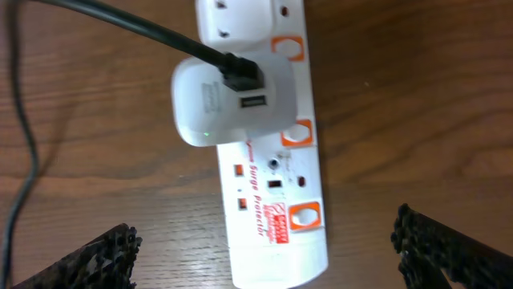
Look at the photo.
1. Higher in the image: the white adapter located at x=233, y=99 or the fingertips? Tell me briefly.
In the image, the white adapter located at x=233, y=99 appears higher than the fingertips.
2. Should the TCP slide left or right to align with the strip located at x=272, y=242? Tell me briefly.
From what I can see, right.
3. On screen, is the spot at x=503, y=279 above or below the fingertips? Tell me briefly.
In the picture, the spot at x=503, y=279 is below the fingertips.
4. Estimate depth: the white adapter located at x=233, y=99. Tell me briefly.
I'd estimate 13.4 cm.
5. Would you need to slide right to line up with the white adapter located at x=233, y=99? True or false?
false
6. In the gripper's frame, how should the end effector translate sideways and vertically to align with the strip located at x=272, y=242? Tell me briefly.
Shift 1.2 cm to the right and 5.6 cm down.
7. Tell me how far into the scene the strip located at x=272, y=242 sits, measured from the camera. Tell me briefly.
Estimated at 16.7 cm.
